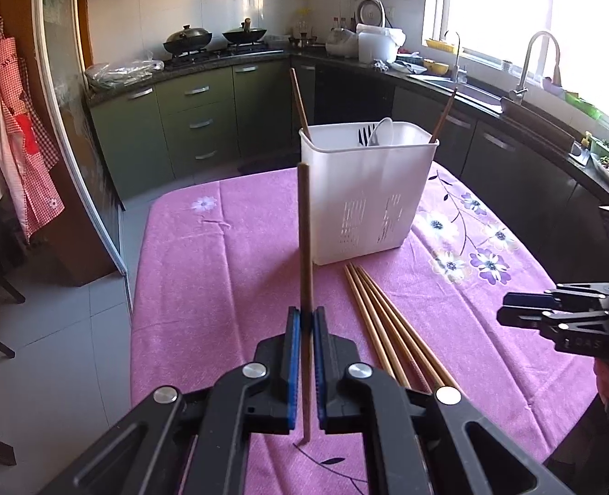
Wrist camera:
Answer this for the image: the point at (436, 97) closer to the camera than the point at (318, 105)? Yep
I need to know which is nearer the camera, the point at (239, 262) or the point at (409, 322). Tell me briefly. The point at (409, 322), by the look of it.
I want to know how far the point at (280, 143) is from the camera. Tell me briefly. Somewhere near 76.8 in.
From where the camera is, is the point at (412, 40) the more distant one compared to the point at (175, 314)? Yep
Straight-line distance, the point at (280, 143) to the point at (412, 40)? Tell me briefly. Close to 46.3 in.
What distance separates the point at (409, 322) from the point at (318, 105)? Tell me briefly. 60.3 in or so.
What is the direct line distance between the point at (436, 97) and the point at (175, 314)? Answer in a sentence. That's roughly 41.7 in.
